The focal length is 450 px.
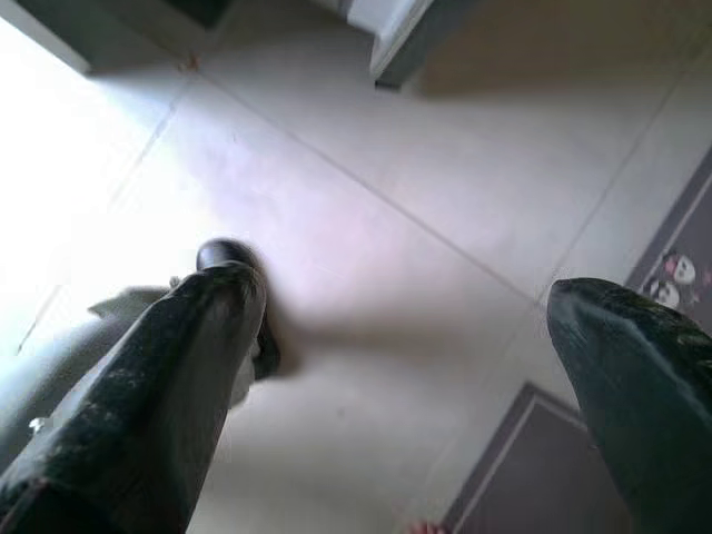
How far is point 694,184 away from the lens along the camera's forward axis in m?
0.727

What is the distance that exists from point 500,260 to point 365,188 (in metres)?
0.238

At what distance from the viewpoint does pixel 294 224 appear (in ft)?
2.052

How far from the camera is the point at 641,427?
2.79 inches

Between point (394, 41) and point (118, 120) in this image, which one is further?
point (118, 120)

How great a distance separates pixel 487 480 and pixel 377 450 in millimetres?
197

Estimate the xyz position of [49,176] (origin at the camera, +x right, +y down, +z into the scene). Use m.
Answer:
(-0.389, -0.109, 0.566)

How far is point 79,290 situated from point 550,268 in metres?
0.683

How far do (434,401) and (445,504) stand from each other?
174 millimetres

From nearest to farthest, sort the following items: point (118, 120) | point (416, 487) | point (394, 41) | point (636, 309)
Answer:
point (636, 309)
point (394, 41)
point (118, 120)
point (416, 487)

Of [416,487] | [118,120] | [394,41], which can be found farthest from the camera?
[416,487]

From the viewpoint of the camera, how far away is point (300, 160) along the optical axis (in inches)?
24.39

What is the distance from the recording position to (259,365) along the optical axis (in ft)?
2.026

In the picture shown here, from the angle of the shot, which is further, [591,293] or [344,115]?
[344,115]

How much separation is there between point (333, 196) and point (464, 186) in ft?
0.648

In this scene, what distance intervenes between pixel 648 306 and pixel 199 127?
1.986 ft

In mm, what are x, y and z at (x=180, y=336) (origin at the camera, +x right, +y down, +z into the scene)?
(-26, 11, 66)

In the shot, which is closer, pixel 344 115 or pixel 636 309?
pixel 636 309

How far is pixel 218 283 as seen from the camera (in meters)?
0.084

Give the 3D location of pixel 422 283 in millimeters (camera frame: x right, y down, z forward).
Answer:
(97, 31, 668)

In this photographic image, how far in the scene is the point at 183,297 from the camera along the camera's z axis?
0.074 m

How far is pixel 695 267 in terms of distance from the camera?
0.751 meters

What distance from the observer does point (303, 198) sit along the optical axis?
62.5 centimetres
